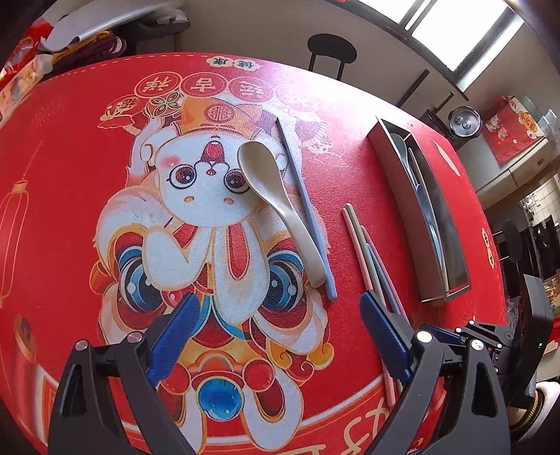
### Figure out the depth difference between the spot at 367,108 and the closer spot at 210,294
My estimate is 21.0cm.

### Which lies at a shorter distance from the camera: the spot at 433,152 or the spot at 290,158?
I'd say the spot at 290,158.

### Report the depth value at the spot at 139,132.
Approximately 18.8cm.

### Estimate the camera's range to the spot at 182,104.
22.2cm from the camera.

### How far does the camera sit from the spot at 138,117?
19.5cm, roughly.

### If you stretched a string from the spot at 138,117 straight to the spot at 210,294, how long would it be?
About 22.6cm.

